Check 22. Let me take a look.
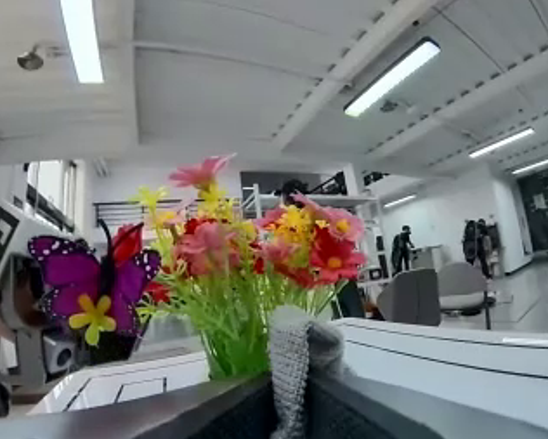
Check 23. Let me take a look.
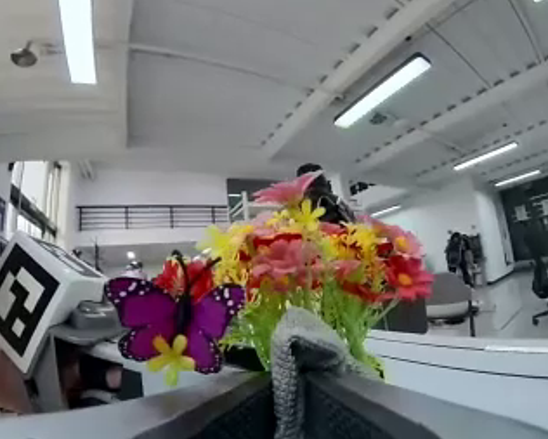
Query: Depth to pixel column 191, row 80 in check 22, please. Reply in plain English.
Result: The picture puts pixel column 191, row 80 in check 22 at a depth of 2.59 metres.
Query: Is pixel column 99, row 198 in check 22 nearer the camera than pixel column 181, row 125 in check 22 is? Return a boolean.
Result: false
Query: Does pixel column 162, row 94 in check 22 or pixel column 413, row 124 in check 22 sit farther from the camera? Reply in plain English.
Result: Depth comparison of pixel column 162, row 94 in check 22 and pixel column 413, row 124 in check 22: the farther is pixel column 413, row 124 in check 22.
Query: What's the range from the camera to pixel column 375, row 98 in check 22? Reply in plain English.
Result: The distance from the camera to pixel column 375, row 98 in check 22 is 2.57 metres.
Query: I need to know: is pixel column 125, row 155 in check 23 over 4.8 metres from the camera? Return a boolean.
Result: false
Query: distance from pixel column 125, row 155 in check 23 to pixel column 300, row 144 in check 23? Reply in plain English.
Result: The actual distance between pixel column 125, row 155 in check 23 and pixel column 300, row 144 in check 23 is close to 2.59 metres.
